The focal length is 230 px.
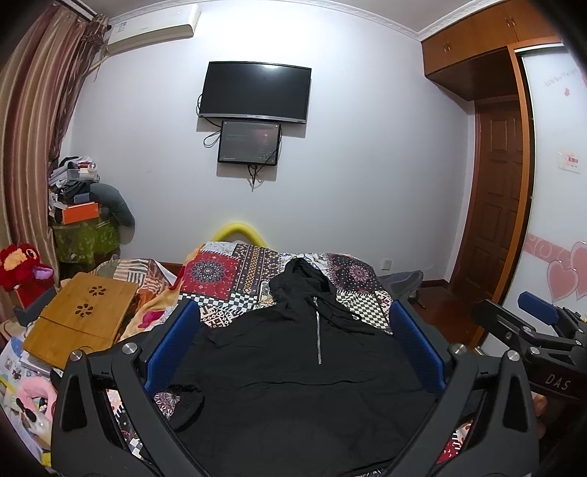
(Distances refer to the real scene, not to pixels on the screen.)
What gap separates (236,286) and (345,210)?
1.178 m

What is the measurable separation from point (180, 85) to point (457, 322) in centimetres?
283.0

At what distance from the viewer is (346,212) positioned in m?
1.665

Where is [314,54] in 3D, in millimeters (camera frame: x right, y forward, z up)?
(155, 1261, 1341)

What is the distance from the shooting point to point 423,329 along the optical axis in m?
0.079

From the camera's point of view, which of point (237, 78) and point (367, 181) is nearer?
point (237, 78)

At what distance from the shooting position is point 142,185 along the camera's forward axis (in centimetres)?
136.8

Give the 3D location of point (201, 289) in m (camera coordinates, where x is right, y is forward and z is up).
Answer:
(-0.280, 0.631, -0.162)

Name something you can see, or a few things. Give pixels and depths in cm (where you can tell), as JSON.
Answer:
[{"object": "black hoodie", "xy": [293, 374], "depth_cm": 38.4}, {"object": "smaller screen", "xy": [249, 142], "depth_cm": 134.8}, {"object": "dark television", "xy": [255, 92], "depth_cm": 125.4}, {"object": "wooden lap tray", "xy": [84, 316]}, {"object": "air conditioner", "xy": [154, 33]}, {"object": "red plush toy", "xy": [22, 264]}]

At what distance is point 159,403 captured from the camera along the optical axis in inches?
9.89

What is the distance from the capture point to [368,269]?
0.963 meters

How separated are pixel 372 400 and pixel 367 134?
1644 millimetres

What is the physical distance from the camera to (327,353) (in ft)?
1.522

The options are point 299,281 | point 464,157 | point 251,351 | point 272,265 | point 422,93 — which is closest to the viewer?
point 251,351

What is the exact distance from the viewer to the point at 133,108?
1.170 metres

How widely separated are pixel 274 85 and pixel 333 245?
125.1 centimetres

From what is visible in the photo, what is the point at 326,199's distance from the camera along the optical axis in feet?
5.283

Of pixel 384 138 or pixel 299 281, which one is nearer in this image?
pixel 299 281
